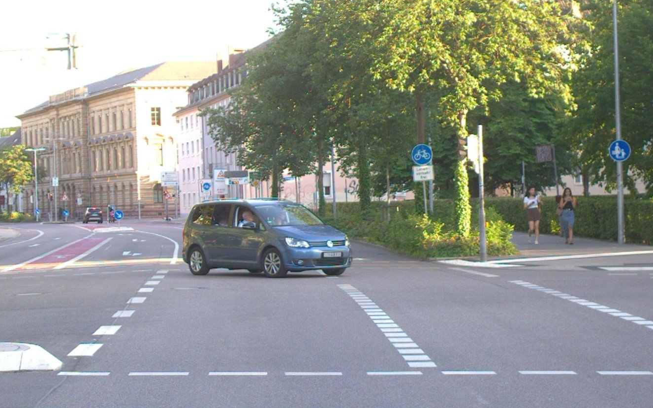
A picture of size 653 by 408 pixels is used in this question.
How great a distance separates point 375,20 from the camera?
42145mm

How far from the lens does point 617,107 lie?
174 ft

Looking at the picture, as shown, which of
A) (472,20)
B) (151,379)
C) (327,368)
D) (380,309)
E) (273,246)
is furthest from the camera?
(472,20)

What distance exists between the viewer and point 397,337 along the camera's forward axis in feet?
63.1

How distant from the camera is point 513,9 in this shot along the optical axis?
41.4 metres

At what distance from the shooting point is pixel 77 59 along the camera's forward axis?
41556 mm

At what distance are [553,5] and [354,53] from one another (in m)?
7.66

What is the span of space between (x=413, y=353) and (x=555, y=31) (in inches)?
1033

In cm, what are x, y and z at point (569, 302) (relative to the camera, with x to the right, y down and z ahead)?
(358, 145, 2497)

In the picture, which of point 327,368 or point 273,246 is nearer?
point 327,368

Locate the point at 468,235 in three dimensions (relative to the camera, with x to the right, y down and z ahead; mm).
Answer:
(3711, 807, 44142)

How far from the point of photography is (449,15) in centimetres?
4276

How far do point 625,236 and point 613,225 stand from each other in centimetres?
191

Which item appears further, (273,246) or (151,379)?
(273,246)

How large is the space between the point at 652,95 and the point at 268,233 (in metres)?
17.0

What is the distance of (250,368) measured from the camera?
1574cm

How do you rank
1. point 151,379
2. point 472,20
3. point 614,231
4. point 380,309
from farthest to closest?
point 614,231 > point 472,20 > point 380,309 > point 151,379

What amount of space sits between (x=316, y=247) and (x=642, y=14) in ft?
60.1

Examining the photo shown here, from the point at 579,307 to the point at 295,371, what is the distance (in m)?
9.14

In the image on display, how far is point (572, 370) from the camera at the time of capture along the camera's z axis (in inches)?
613

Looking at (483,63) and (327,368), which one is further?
(483,63)

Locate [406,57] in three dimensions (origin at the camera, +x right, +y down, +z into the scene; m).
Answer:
(1.95, -3.54, 41.11)

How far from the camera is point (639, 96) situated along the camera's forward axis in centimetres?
5259
